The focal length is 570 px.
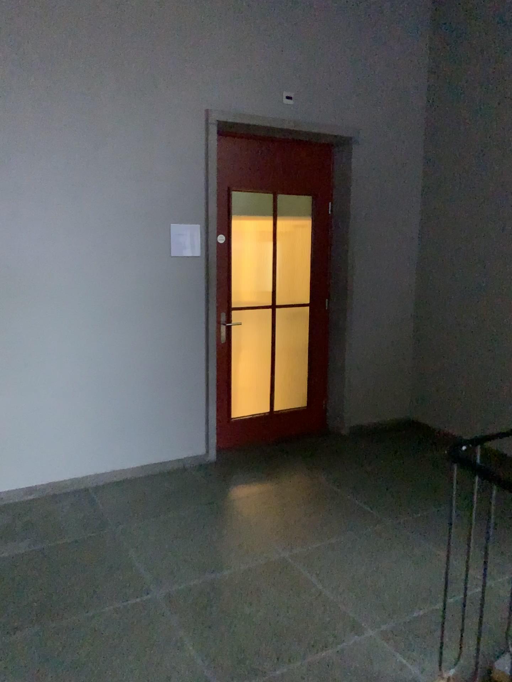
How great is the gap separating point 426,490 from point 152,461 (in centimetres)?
184

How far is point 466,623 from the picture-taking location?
7.23 feet

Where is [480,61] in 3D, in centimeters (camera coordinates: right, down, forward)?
(164, -199, 414)

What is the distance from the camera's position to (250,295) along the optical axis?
170 inches

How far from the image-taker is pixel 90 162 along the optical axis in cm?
344

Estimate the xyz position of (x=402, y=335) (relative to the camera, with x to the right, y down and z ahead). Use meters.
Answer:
(1.28, 0.02, 4.90)

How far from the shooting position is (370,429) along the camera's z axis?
484 cm

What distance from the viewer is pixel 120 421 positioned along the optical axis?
12.4 feet

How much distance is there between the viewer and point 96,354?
363cm

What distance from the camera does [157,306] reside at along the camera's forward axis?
3789mm

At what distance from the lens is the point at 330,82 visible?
4.21 meters

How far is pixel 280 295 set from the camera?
14.6 ft

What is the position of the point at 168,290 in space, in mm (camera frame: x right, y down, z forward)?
(-583, -290, 3809)

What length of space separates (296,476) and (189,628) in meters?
1.69

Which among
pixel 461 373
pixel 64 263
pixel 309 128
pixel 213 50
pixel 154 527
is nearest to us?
pixel 154 527

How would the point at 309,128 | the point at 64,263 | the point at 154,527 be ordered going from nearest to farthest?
the point at 154,527
the point at 64,263
the point at 309,128

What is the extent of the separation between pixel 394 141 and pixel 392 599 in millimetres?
3461

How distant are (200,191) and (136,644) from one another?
271cm

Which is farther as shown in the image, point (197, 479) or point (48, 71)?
point (197, 479)

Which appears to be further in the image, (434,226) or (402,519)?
(434,226)

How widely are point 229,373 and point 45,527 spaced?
1720 millimetres

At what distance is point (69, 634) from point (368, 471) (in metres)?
2.30

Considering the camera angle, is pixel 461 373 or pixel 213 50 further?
pixel 461 373
